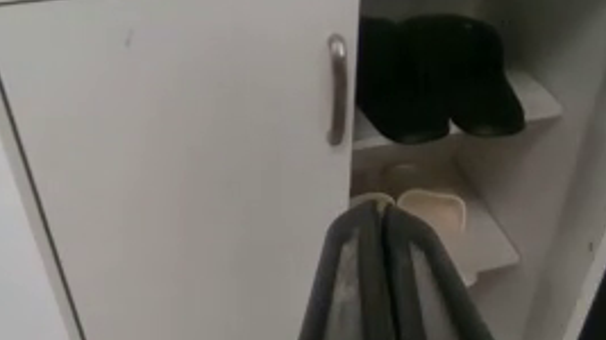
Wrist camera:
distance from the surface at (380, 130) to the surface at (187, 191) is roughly 0.225 m
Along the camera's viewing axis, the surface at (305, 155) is 0.611 m out.
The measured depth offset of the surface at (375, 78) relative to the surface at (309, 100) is 0.200 m.
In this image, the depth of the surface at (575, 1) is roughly 0.729 m.
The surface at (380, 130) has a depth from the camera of 0.734 m.
